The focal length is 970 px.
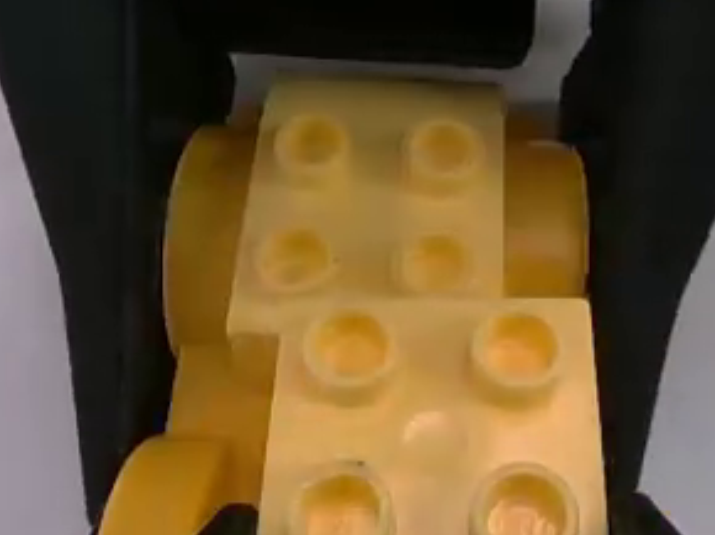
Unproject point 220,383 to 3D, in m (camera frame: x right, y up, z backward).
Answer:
(-0.016, -0.013, -0.117)

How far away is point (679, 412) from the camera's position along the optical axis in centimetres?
14.5

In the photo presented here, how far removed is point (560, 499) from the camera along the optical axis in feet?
0.283

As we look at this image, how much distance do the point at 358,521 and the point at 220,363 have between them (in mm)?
37

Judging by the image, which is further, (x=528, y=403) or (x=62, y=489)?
(x=62, y=489)

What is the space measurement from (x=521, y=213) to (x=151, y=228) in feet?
0.147

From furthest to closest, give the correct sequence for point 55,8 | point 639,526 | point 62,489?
1. point 62,489
2. point 55,8
3. point 639,526

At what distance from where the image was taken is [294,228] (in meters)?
0.116

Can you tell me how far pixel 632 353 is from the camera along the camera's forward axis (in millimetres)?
115

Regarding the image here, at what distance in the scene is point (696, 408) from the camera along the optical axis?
146 mm

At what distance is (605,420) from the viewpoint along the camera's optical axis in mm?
119

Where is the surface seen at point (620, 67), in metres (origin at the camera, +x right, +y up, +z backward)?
(0.031, 0.024, -0.111)

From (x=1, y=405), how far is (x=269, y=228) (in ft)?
0.200

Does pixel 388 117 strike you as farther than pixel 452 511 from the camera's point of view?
Yes

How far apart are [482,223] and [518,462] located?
0.036 metres

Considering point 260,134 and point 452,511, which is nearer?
point 452,511

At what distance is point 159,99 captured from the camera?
116mm

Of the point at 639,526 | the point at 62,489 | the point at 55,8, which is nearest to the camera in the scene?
the point at 639,526

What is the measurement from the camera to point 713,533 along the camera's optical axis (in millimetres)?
136

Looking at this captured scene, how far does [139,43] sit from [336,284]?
0.035 m

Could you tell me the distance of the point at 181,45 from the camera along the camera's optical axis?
123 millimetres

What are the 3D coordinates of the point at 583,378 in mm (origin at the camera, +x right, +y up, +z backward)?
(23, -11, -96)
